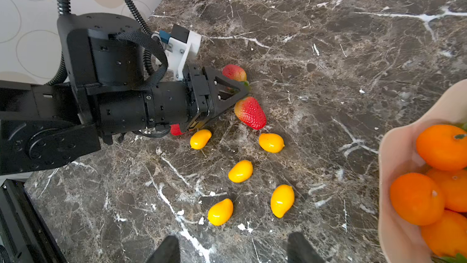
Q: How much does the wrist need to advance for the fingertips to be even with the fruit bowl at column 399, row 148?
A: about 0.119m
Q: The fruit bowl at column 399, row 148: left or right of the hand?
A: right
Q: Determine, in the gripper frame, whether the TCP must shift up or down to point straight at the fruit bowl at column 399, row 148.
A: down
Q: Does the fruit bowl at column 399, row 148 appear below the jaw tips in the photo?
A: no
